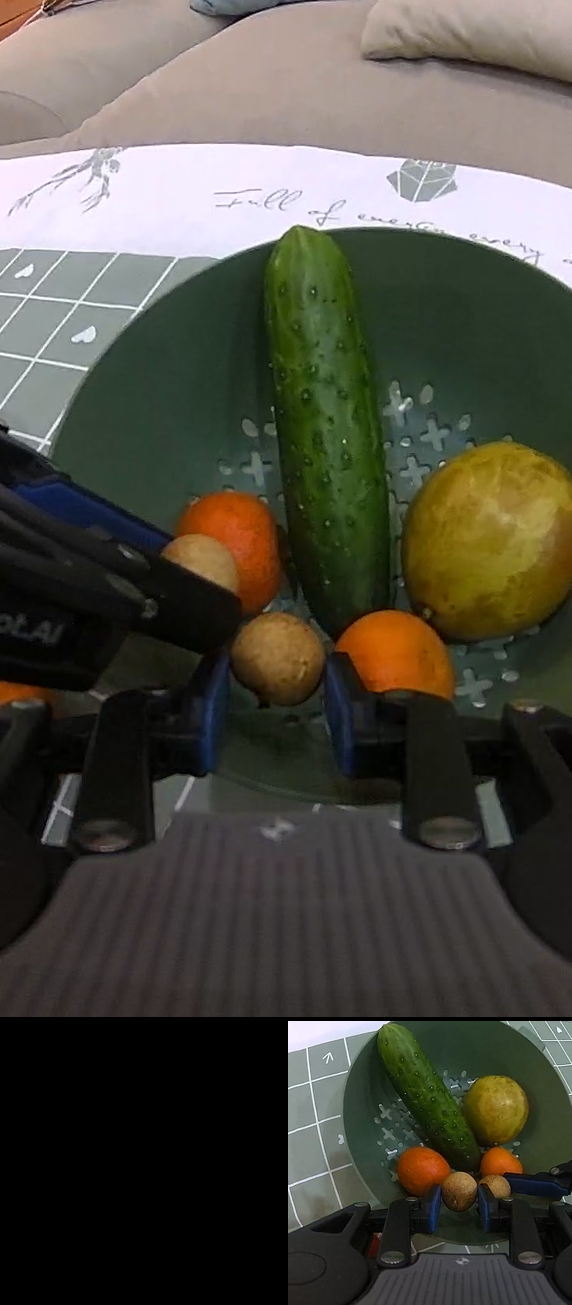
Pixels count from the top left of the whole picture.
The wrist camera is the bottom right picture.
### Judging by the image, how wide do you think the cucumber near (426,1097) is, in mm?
35

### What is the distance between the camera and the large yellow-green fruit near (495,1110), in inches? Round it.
8

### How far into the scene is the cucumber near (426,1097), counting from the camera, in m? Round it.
0.17

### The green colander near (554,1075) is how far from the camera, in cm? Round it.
21

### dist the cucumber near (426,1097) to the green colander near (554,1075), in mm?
126

